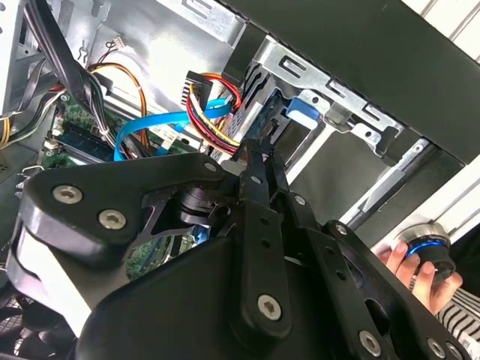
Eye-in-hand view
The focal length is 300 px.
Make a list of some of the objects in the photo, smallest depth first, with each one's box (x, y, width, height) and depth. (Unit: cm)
- open metal computer case: [0, 0, 480, 258], 14.2 cm
- black cable bundle: [24, 0, 68, 109], 15.3 cm
- black cable bundle: [16, 59, 30, 54], 21.5 cm
- green circuit board: [64, 97, 128, 57], 30.4 cm
- black cable bundle: [9, 92, 47, 50], 30.6 cm
- green circuit board: [40, 151, 37, 19], 33.1 cm
- green circuit board: [126, 234, 70, 46], 40.8 cm

